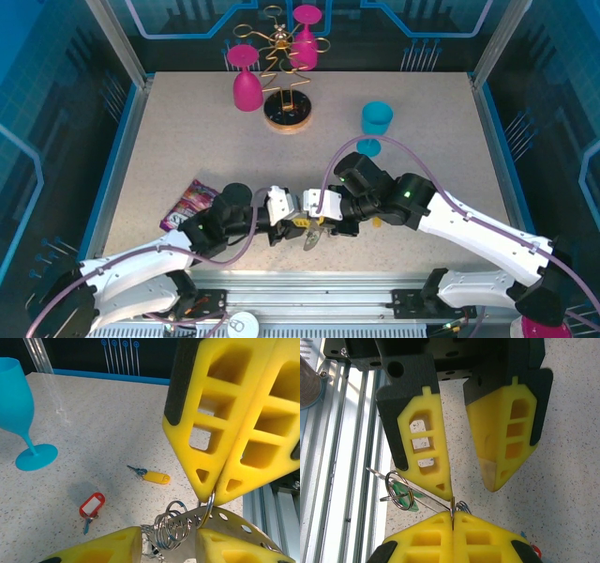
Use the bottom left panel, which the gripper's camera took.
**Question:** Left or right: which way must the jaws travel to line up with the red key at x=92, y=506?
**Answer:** left

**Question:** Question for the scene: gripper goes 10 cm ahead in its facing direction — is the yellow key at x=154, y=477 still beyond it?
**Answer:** yes

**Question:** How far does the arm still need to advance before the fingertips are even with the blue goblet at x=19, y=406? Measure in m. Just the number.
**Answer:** 0.233

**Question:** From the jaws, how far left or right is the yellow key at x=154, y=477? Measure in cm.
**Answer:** left 2.5

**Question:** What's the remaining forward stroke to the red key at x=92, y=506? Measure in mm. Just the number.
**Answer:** 168

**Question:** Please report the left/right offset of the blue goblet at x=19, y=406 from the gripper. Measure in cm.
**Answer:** left 22.2

